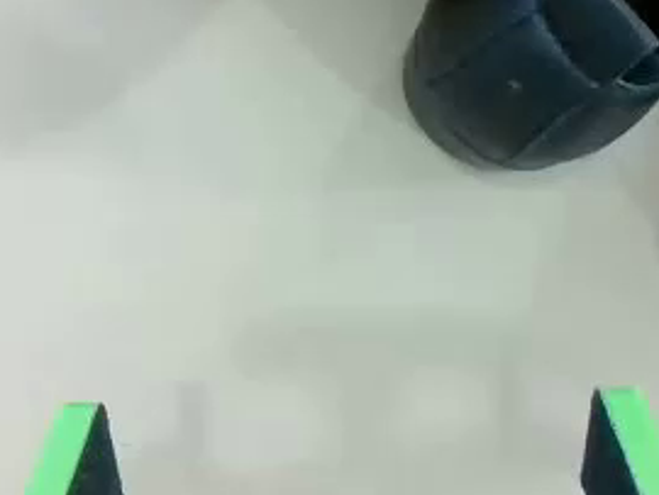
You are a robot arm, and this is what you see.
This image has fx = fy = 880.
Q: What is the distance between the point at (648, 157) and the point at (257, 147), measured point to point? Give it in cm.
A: About 13 cm, straight-line.
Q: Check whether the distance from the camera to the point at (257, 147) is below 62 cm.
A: Yes
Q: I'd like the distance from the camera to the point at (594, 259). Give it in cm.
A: That's 28 cm.
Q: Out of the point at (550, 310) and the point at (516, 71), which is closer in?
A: It's the point at (516, 71).
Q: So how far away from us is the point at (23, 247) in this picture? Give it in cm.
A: Depth: 25 cm.
